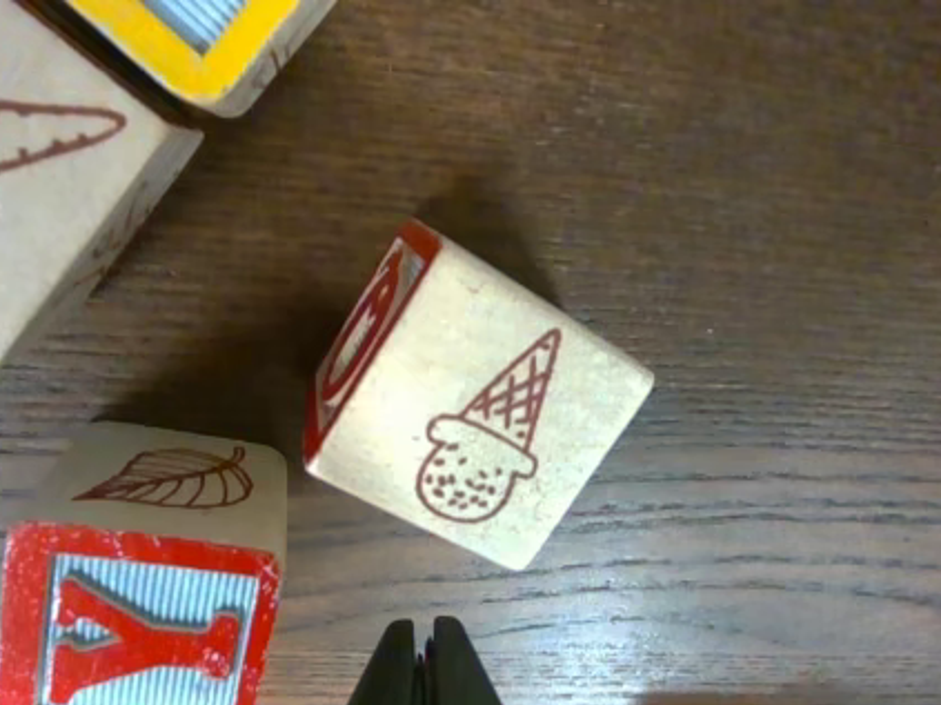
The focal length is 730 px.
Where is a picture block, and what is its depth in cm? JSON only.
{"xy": [477, 401], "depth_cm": 8.1}
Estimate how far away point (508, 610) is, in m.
0.13
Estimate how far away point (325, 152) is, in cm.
9.8
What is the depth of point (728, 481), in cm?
12.6
